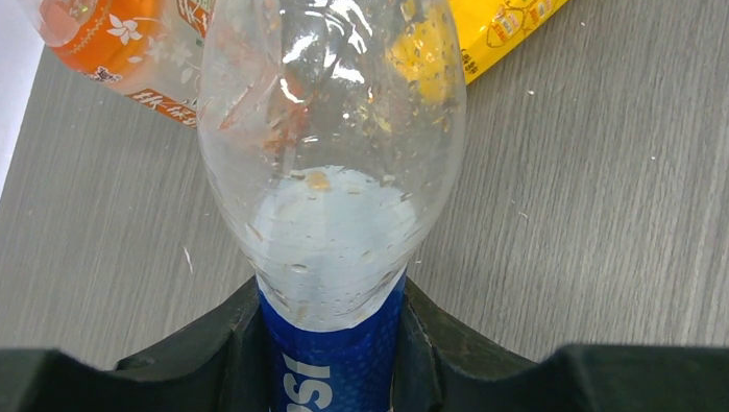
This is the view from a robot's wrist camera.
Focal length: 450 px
Nearer to camera: pixel (x=407, y=305), or pixel (x=670, y=161)?
=> Closer: pixel (x=407, y=305)
Find the depth of pixel (x=378, y=162). Report lengths in cm.
=> Estimated at 7.7 cm.
How far does the camera sit from pixel (x=173, y=307), in cm?
=> Roughly 37.3 cm.
If I'm looking through this camera, how far away is pixel (x=24, y=291), in cm?
=> 46.3 cm, roughly.
What is the depth value of pixel (x=591, y=20), in cm?
=> Its depth is about 28.3 cm.
the depth at pixel (x=623, y=245), in cm?
=> It's 25.2 cm away.
What is the direct line distance between pixel (x=24, y=291) and pixel (x=623, y=245), in cm?
=> They're about 55.7 cm apart.
